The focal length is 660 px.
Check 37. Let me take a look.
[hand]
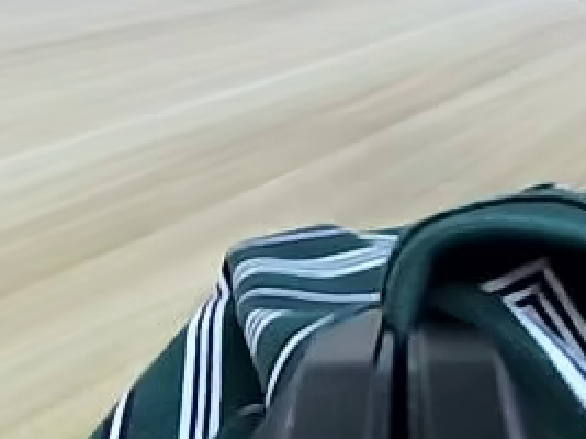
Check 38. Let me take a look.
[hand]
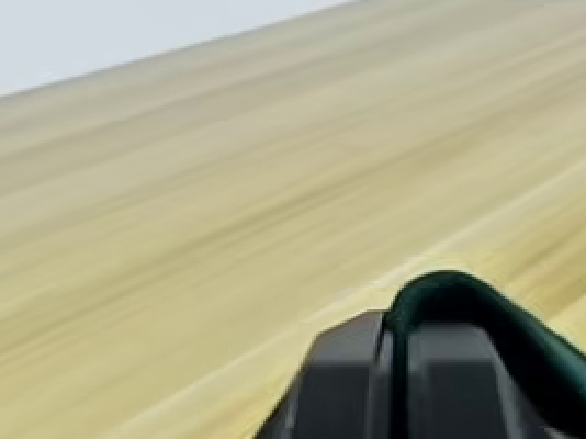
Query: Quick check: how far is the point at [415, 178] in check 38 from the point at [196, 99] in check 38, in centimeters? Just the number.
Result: 28.4
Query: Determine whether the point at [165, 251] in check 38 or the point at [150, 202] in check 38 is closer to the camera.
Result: point at [165, 251] in check 38
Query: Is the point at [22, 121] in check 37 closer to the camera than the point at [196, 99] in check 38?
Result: yes
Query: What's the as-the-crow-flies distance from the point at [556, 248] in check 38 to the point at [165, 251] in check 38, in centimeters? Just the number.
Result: 20.4
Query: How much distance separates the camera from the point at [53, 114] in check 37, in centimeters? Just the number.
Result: 32.1
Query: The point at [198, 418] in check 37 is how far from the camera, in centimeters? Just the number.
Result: 15.2
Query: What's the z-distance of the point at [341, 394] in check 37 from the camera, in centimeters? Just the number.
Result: 7.2
